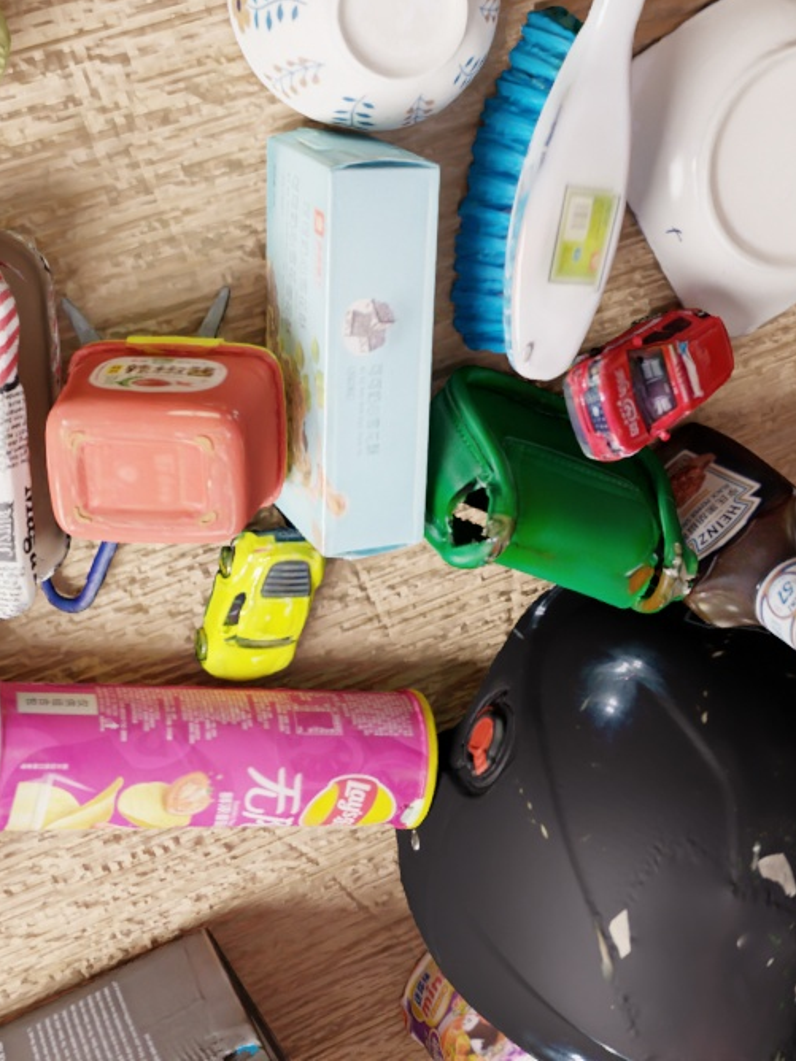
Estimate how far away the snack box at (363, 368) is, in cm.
63.4
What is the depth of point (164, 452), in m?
0.564
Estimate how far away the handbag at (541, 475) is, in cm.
69.1
